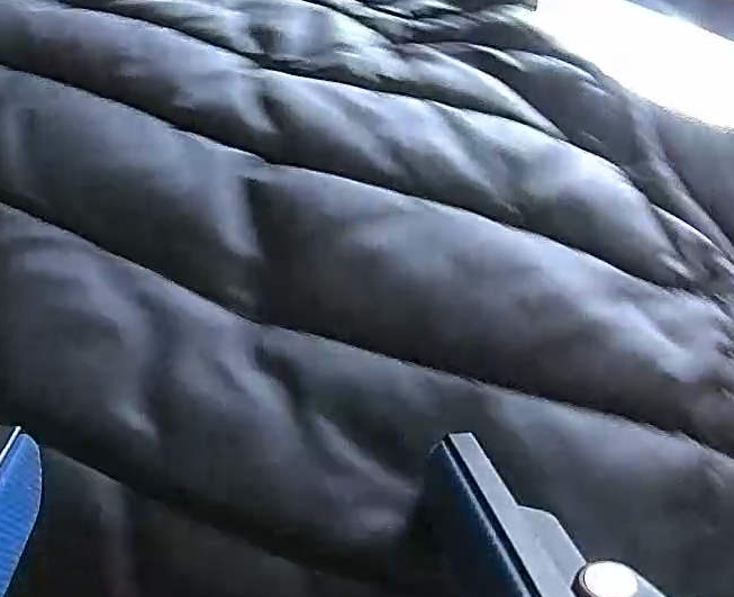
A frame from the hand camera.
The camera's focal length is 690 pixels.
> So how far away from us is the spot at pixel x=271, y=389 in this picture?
Approx. 13.2cm
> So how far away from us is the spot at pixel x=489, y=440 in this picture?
Approx. 13.4cm
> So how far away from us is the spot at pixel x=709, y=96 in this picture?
Approx. 38.9cm
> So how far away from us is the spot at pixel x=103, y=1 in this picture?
Approx. 20.6cm
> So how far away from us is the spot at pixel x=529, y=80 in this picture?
Approx. 21.5cm
